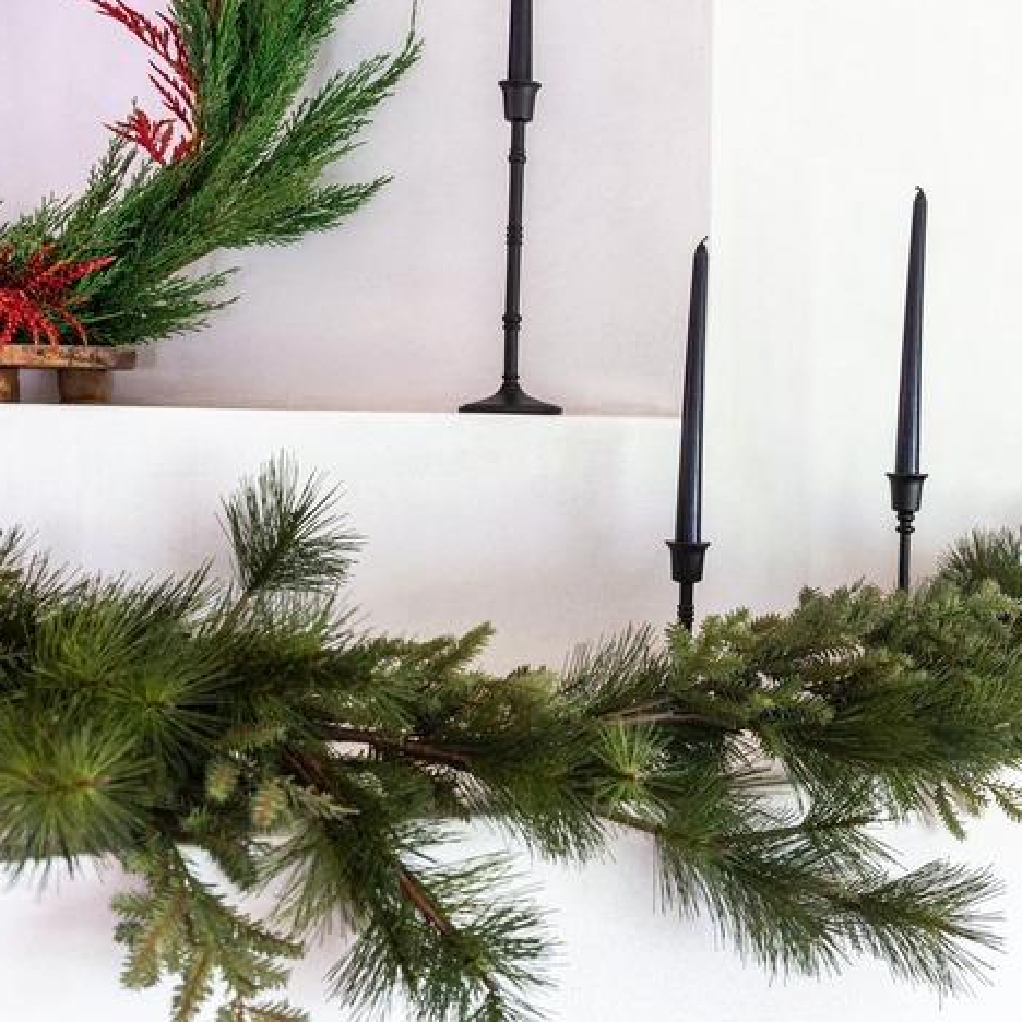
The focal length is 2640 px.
Operator: How far from the camera would you say the black candlestick holder at (516, 258) is in m? No need to be exact. Reply in plain English.
Robot: Around 2.2 m.
Operator: From this vantage point, how far off is the spot at (22, 824) in m? No need to be exact. Reply in plain English.
Robot: Somewhere near 1.5 m.
Operator: Can you tell how far the tall black candlestick at (909, 400) is from the camera in m? No need to be exact. Reply in plain English.
Robot: Estimated at 2.1 m.
Operator: Give me the range from the camera to the spot at (245, 186). Report lengths in m. No need to be exact. Reply in plain English.
Robot: The depth is 2.2 m.
Operator: Measure how far the black candlestick holder at (516, 258) and the tall black candlestick at (909, 400) are from each other. Report lengths in m. No need to be exact. Reply in plain English.
Robot: 0.4 m
Operator: In this picture, how far from the camera is the spot at (326, 699) in m? No need to be exact. Reply in plain English.
Robot: Estimated at 1.7 m.
Operator: Depth to the spot at (409, 134), please. Report lengths in m. No need to be exact. Reply in plain English.
Robot: Maybe 2.3 m.
